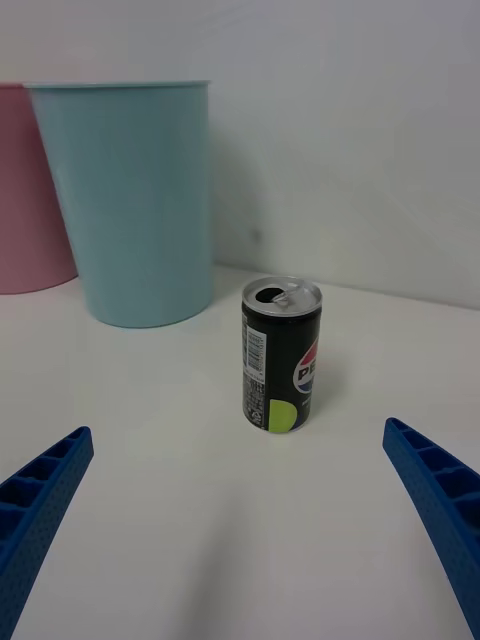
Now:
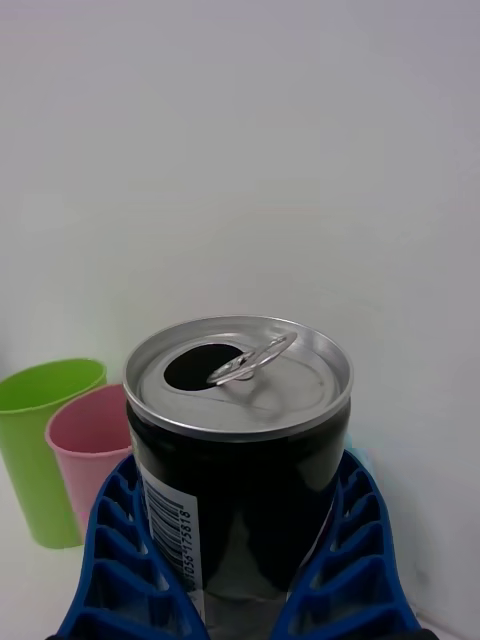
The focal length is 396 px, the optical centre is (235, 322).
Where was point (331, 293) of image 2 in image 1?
out of view
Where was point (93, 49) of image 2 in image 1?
out of view
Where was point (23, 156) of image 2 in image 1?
out of view
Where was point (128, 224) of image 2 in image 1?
out of view
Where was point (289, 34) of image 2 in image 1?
out of view
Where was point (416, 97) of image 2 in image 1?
out of view
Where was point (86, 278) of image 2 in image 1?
out of view
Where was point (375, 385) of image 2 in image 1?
[218, 43]
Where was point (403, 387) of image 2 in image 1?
[240, 38]
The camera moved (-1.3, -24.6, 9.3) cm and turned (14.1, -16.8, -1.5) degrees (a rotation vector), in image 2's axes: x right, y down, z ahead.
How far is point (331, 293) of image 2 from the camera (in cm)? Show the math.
Same point in image 1: out of view, so can't triangulate
Depth by eye ≈ 36.8 cm
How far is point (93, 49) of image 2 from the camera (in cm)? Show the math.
Same point in image 1: out of view, so can't triangulate
Depth by eye ≈ 47.2 cm
